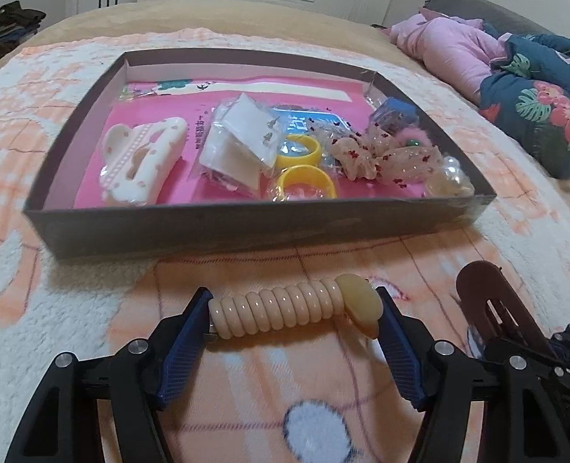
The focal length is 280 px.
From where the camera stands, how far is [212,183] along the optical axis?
15.8 cm

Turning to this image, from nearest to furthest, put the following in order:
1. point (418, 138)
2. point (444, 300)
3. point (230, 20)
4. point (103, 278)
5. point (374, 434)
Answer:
point (374, 434) → point (103, 278) → point (444, 300) → point (418, 138) → point (230, 20)

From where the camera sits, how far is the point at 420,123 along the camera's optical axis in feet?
0.81

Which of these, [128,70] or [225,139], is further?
[128,70]

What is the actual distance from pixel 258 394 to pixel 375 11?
309.2 centimetres

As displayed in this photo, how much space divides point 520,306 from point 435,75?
2.911 feet

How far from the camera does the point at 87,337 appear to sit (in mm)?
90

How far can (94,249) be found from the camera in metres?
0.11

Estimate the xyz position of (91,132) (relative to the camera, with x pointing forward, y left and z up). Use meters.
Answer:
(0.155, 0.140, 0.070)

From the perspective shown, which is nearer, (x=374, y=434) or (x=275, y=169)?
(x=374, y=434)

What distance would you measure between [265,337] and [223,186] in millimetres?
89

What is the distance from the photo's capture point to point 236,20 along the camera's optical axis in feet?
1.83

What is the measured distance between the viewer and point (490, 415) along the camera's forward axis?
0.05 metres

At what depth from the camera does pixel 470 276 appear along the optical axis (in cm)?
13.6

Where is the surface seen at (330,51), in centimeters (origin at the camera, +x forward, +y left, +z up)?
(46.0, -9.0, 35.8)

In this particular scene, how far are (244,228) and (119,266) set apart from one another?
6.5 cm

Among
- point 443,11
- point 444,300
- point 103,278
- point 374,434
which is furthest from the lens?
point 443,11

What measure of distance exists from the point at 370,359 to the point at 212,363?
69 millimetres

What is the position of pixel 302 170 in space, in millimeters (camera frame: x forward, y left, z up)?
(163, -10, 37)

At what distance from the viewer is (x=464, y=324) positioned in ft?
0.44

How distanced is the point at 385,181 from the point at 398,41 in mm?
1227

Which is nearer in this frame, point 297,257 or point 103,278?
point 103,278

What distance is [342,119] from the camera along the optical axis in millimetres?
249
